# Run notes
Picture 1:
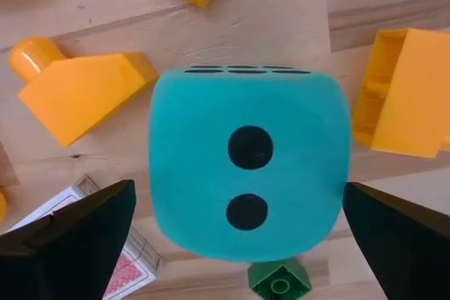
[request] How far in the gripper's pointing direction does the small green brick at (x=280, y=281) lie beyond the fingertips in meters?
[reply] 0.062 metres
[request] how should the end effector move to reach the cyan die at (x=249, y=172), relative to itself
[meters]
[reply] 0.003 metres to the right; 0.007 metres up; 0.003 metres forward
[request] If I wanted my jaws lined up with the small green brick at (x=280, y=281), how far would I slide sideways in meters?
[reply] 0.037 metres to the right
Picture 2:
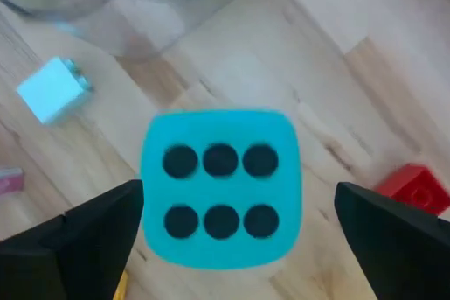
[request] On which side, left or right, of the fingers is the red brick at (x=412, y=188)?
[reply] right
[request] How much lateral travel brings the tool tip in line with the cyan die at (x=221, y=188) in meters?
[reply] 0.007 metres to the left
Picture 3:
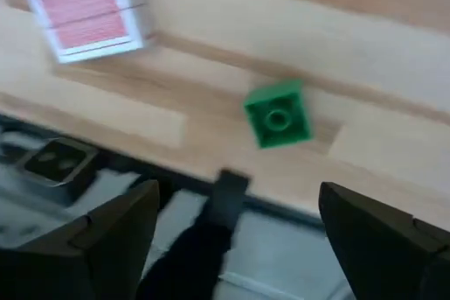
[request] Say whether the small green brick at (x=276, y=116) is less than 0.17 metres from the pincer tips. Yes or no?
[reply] yes
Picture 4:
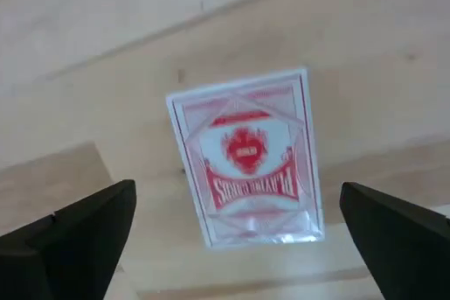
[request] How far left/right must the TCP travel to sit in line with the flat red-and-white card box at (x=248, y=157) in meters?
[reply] 0.009 metres to the right
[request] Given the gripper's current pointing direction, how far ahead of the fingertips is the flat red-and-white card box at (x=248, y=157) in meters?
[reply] 0.053 metres
